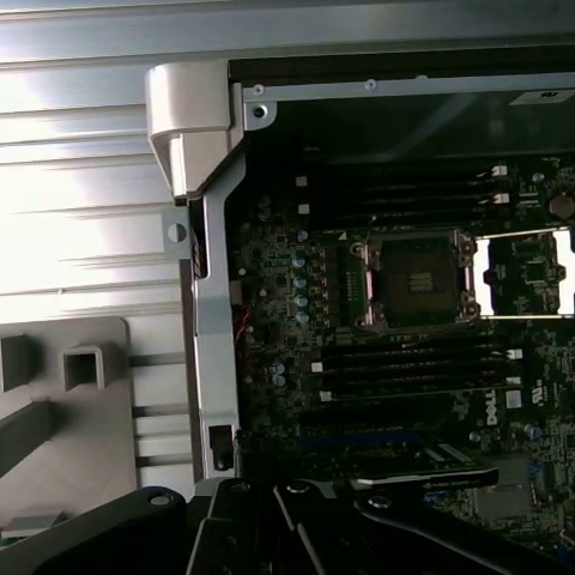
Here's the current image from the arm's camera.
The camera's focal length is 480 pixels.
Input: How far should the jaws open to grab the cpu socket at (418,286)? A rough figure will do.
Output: About 8 centimetres, judging by the image.
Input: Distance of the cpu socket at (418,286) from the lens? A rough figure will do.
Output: The camera is 36 centimetres from the cpu socket at (418,286).
